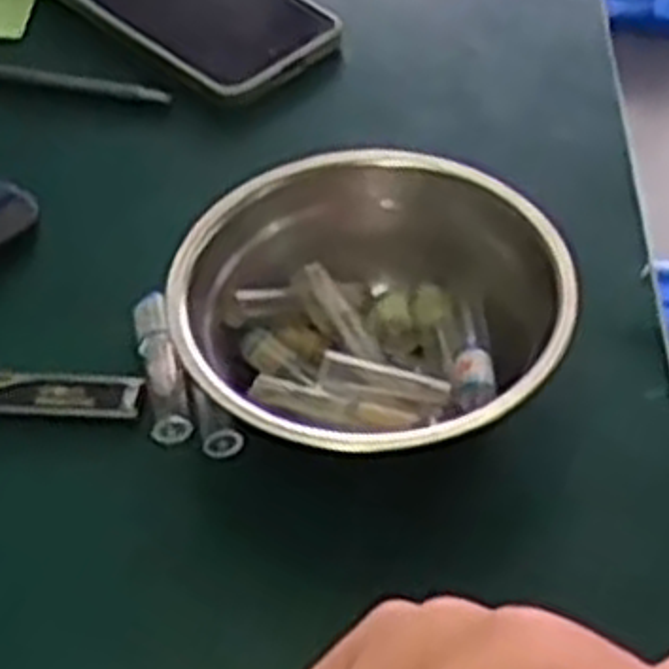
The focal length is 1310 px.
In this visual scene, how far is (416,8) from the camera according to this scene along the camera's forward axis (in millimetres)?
597

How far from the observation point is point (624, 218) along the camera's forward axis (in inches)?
19.94

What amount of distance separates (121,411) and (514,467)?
13.1 centimetres

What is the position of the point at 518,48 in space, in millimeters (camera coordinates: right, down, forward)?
(81, -126, 569)

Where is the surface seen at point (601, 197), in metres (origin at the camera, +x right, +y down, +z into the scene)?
(0.107, -0.055, 0.517)

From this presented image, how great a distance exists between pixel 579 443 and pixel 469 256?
0.075 metres

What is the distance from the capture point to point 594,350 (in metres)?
0.462

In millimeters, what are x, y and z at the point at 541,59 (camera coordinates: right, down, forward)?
(90, -120, 562)

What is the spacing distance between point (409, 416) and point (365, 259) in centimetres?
7.1

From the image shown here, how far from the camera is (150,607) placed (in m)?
0.414

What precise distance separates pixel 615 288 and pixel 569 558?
11.2 centimetres

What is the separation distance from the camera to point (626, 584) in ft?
1.362

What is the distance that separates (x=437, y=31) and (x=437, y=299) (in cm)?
18.0

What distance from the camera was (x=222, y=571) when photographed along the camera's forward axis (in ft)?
1.387

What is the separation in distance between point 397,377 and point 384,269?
60 millimetres

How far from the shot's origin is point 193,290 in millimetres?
420

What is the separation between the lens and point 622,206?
0.510m

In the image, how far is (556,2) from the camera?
59.4cm
